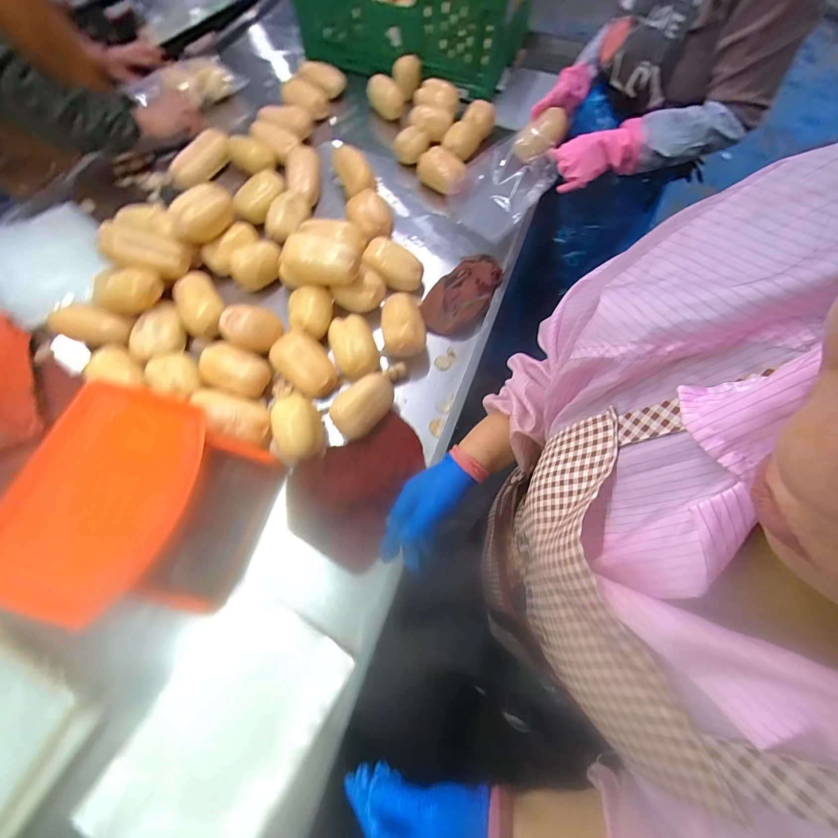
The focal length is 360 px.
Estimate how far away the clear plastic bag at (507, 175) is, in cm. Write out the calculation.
Endpoints: (565, 112), (466, 229)
Physical size ~ 36.8 cm
Apparent size = sqrt((565 - 466)**2 + (229 - 112)**2) = 153 px
Distance = focal length * physical size / apparent size = 360 * 36.8 / 153 = 86.6 cm
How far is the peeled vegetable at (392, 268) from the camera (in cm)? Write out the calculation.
Endpoints: (371, 240), (419, 289)
Physical size ~ 14.2 cm
Apparent size = sqrt((419 - 371)**2 + (289 - 240)**2) = 69 px
Distance = focal length * physical size / apparent size = 360 * 14.2 / 69 = 74.1 cm
